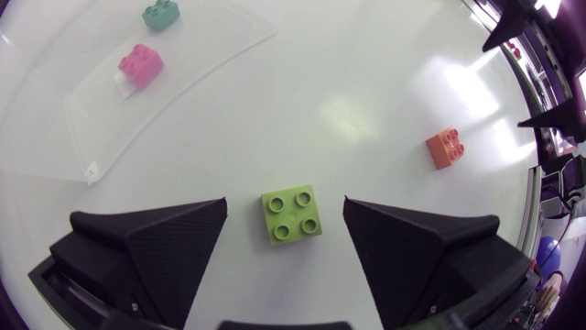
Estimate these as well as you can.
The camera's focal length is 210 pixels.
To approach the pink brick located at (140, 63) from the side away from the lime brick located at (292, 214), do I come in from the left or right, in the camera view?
Left
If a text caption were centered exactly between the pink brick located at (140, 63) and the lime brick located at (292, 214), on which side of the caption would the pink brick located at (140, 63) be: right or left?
Left
